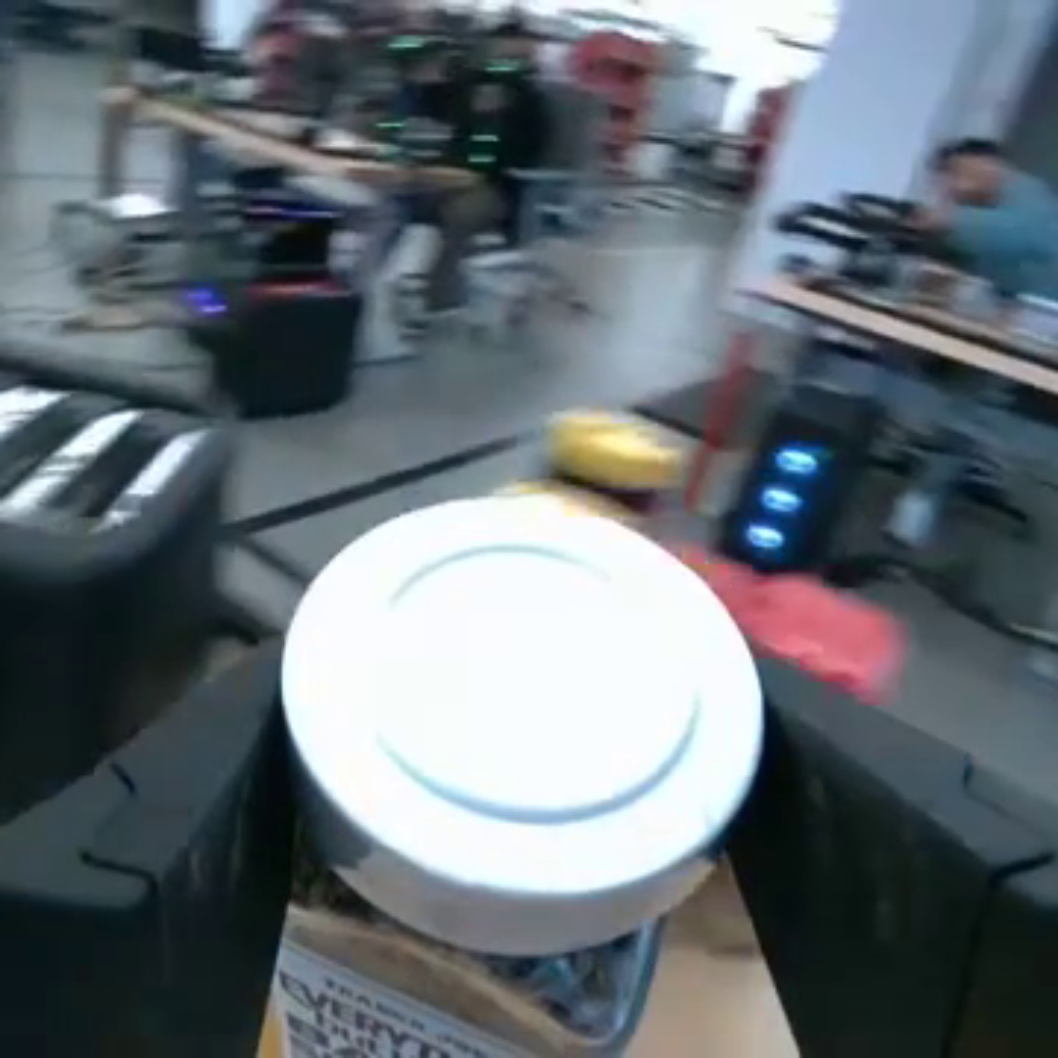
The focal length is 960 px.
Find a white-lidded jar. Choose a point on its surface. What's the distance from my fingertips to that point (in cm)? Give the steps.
Where the fingertips would meet: at (509, 688), depth ≈ 10.9 cm
White-lidded jar: at (524, 700), depth ≈ 8.6 cm
Ahead = object depth − fingertip depth = 8.6 − 10.9 = -2.3 cm
Right of the fingertips ≈ -0.1 cm
Down from the fingertips ≈ -0.3 cm
Straight-line distance = √(ahead² + right² + down²) = √((-2.3)² + (-0.1)² + (-0.3)²) = 2.3 cm
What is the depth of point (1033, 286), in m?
2.600
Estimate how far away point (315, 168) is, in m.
3.062
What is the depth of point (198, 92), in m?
3.448
